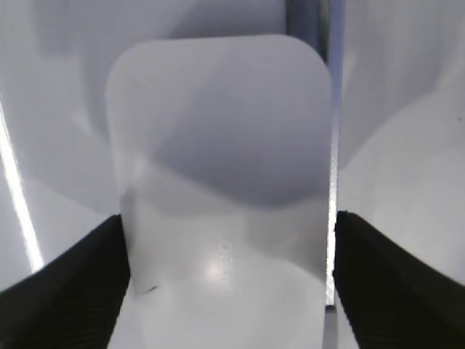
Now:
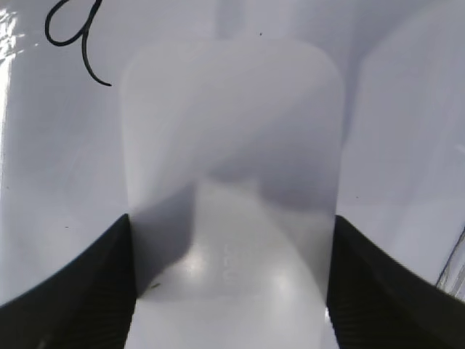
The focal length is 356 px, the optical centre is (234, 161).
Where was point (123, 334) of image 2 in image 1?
on the gripper
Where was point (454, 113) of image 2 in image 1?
out of view
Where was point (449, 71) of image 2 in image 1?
out of view
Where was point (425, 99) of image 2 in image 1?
out of view
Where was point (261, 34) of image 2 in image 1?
out of view
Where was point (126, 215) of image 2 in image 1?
on the gripper
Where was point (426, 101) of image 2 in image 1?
out of view
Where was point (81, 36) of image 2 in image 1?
out of view
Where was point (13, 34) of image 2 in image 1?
out of view
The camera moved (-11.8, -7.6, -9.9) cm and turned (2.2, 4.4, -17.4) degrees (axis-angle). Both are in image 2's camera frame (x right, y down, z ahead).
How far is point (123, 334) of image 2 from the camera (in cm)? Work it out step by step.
In image 1: it moves with the camera, so can't triangulate
Depth by eye ≈ 9.8 cm
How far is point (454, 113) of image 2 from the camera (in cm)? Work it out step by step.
In image 1: out of view, so can't triangulate
Depth by eye ≈ 19.8 cm
